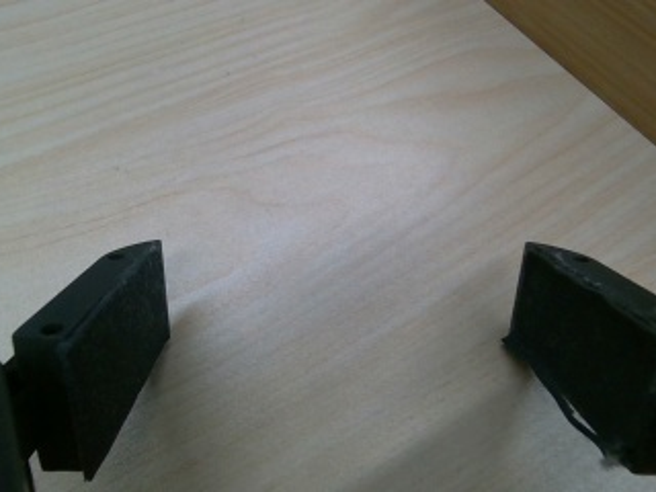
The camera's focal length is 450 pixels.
Input: Estimate depth: the spot at <35, 37>. (in mm) A rough figure will do. Answer in JSON.
Output: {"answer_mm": 147}
Input: depth of the spot at <7, 31>
(in mm) A rough figure will do. Answer in JSON.
Output: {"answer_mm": 148}
Input: From where this photo was taken, how far away is the spot at <85, 402> (mm)? A rough figure will do. Answer in JSON.
Output: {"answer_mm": 62}
Input: How far back from the lens is the spot at <117, 355> (mm)? A rough figure will do. Answer in JSON.
Output: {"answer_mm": 71}
Input: How far is the spot at <367, 251> from me, looking through this camera (mm)? A rough figure will do. Answer in JSON.
Output: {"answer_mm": 111}
Input: Are the camera and the spot at <35, 298> less than 50mm apart? Answer in JSON.
Output: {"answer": false}
Input: How far back from the lens is the spot at <437, 208> (mm)? A rough figure will do. Answer in JSON.
Output: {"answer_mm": 118}
